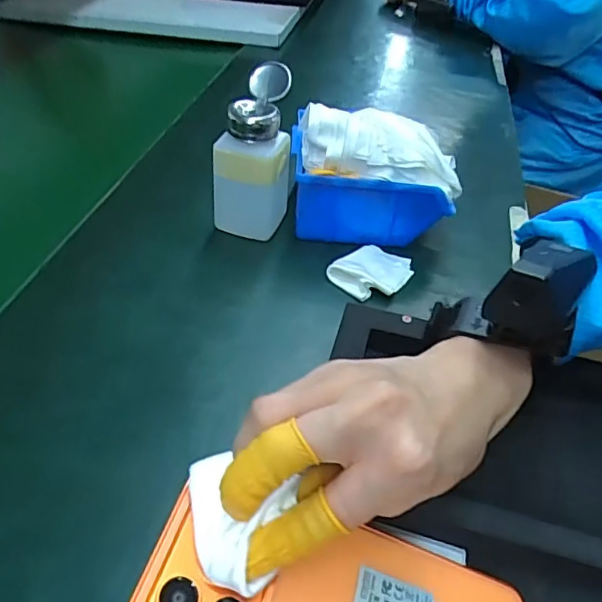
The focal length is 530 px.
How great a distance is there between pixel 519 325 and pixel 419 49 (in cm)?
72.0

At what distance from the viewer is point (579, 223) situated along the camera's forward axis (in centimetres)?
31.1

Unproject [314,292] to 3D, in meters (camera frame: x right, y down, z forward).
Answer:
(0.010, -0.007, 0.416)

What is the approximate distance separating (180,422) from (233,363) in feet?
0.188

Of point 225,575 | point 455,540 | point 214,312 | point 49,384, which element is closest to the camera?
point 225,575

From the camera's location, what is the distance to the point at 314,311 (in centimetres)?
40.1

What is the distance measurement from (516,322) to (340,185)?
8.27 inches

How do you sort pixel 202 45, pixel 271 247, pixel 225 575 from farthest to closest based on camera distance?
pixel 202 45 → pixel 271 247 → pixel 225 575

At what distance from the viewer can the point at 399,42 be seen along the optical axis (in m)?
0.820

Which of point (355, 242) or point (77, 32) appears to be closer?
point (355, 242)

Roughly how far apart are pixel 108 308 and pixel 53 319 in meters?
0.036

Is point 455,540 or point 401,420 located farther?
point 455,540

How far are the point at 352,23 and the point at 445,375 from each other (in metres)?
0.778

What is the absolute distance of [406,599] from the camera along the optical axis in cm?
23.1

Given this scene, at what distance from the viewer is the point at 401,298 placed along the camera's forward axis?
16.20 inches

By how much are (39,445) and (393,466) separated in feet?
0.657

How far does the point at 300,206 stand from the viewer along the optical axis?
0.437 metres

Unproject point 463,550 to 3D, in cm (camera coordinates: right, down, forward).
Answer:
(8.1, 12.5, 26.7)

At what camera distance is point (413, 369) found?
248mm

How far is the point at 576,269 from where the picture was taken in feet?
0.818

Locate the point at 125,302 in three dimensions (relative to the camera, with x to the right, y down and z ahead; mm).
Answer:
(-125, 1, 380)

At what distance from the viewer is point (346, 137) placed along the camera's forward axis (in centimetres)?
40.8

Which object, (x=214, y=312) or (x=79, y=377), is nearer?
(x=79, y=377)
